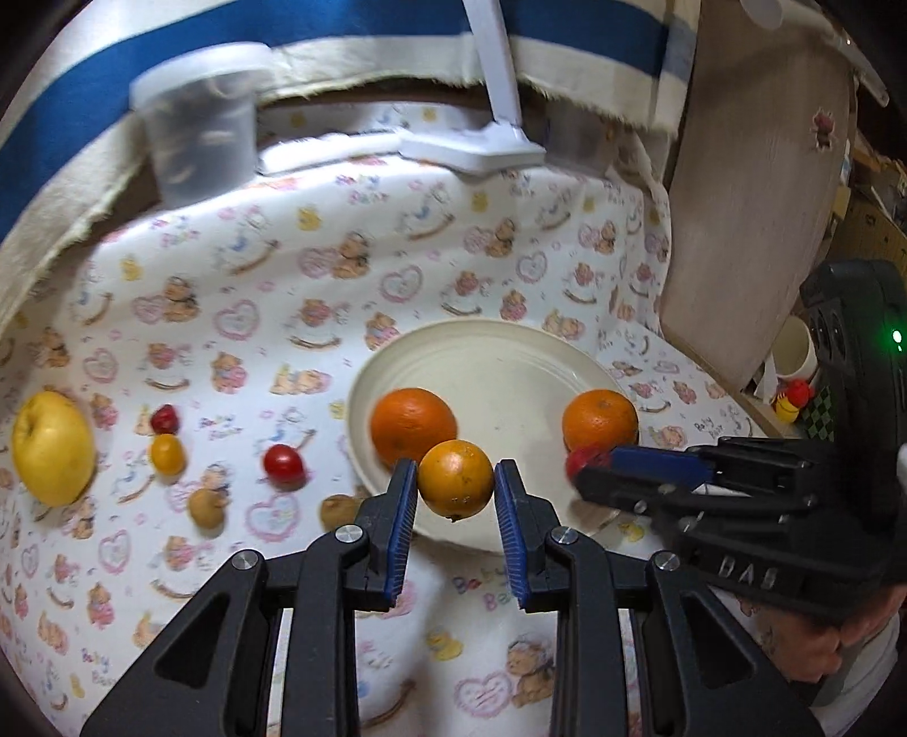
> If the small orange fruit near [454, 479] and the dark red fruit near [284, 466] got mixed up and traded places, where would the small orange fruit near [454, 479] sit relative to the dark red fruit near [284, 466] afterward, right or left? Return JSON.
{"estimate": "left"}
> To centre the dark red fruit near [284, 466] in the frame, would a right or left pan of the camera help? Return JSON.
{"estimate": "left"}
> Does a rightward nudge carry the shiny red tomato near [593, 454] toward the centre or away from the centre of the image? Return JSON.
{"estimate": "away from the centre"}
